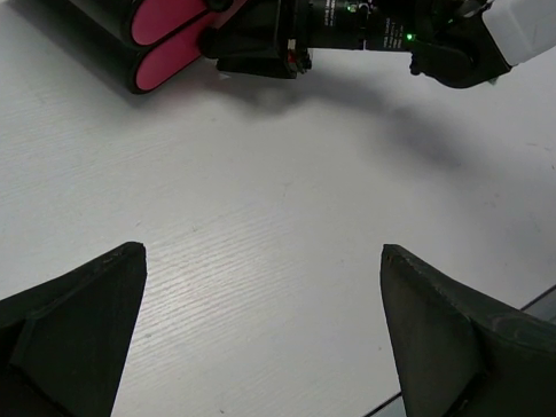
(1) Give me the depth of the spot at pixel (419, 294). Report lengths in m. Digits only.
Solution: 0.107
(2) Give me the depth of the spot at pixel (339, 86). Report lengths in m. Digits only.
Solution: 0.514
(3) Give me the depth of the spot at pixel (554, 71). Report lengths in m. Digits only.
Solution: 0.615
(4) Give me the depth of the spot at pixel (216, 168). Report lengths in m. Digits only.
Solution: 0.431
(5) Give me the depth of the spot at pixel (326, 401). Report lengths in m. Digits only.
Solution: 0.358
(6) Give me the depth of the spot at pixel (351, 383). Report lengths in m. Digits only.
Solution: 0.369
